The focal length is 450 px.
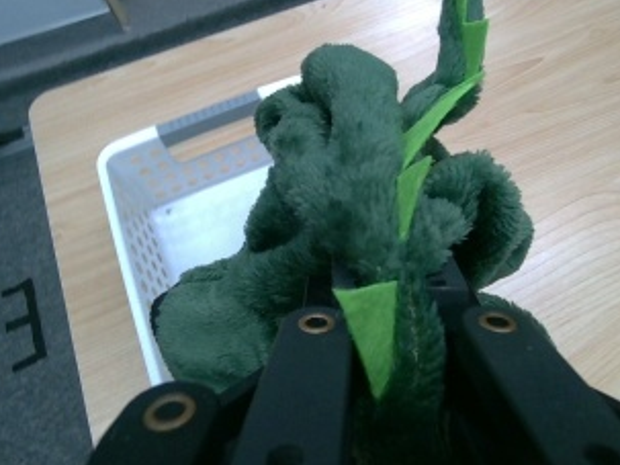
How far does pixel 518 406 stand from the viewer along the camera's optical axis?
0.053 meters

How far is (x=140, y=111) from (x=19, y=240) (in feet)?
2.773

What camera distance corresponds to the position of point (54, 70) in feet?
4.275

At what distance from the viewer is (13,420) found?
0.913 m

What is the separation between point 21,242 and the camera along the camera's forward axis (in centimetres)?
108.7

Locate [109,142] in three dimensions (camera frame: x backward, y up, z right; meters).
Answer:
(-0.425, 0.084, -0.187)

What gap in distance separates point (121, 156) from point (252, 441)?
31.5 centimetres

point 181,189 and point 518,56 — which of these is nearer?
point 181,189

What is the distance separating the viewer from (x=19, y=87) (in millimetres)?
1301

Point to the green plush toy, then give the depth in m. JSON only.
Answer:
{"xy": [363, 187], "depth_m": 0.084}

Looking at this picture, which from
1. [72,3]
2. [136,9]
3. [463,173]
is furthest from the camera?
[136,9]

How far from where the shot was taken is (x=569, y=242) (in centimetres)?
34.3

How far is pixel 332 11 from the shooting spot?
1.586 ft

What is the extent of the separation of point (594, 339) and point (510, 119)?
0.204 m

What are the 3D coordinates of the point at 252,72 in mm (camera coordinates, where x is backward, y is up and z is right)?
(-450, 161, -57)

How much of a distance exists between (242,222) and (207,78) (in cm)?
17.3

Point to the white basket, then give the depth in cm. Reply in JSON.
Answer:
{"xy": [131, 205], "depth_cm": 34.0}

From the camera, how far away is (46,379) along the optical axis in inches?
37.04

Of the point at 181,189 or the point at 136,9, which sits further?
the point at 136,9
